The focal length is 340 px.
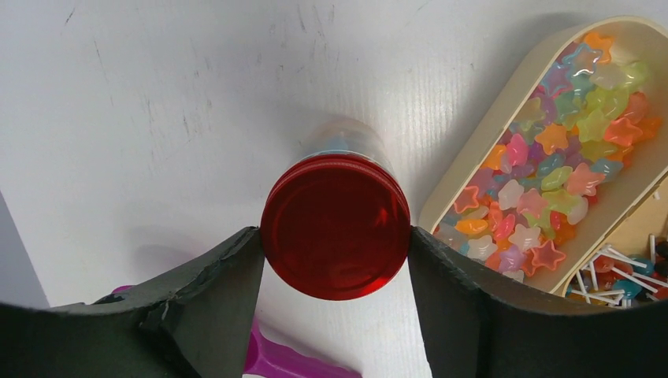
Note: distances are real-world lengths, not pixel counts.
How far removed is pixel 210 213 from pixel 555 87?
0.262 meters

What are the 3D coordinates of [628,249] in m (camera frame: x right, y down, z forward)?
(0.224, 0.044, 0.261)

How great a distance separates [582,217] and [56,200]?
0.405 m

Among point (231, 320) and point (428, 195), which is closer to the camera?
point (231, 320)

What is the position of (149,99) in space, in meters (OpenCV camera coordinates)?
(-0.138, -0.068, 0.248)

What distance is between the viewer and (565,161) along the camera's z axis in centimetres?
22.3

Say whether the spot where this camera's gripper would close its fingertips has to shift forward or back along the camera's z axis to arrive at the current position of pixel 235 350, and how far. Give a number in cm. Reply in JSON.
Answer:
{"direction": "back", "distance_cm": 4.0}

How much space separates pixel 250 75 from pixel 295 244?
0.149m

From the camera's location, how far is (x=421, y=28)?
0.734 ft

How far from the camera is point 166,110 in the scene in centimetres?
25.0

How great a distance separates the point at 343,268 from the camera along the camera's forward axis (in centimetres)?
14.5

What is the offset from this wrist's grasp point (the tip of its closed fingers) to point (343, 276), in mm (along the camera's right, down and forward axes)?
(4, 17, -3)

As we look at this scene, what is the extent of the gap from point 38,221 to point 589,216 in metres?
0.432

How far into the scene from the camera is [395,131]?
0.809ft

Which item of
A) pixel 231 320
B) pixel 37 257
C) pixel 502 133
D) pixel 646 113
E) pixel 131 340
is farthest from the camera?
pixel 37 257

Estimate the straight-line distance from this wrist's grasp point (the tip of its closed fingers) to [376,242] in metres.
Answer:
0.020

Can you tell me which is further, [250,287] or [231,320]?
[250,287]

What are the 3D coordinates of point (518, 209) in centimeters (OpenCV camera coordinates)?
(12.2, 1.1, 23.1)

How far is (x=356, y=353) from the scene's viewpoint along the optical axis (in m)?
0.318

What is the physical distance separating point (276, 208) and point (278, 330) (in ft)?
0.708

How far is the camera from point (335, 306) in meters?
0.302

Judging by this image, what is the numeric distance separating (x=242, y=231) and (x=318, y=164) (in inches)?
1.56

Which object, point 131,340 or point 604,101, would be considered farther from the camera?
point 604,101

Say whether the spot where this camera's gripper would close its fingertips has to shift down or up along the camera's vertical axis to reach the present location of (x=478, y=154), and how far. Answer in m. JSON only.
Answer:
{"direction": "up", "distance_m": 0.042}

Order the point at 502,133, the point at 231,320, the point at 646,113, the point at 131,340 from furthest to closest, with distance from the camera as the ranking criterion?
1. the point at 646,113
2. the point at 502,133
3. the point at 231,320
4. the point at 131,340

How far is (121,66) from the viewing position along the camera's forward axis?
0.242 metres

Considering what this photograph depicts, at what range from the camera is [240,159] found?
26.0 cm
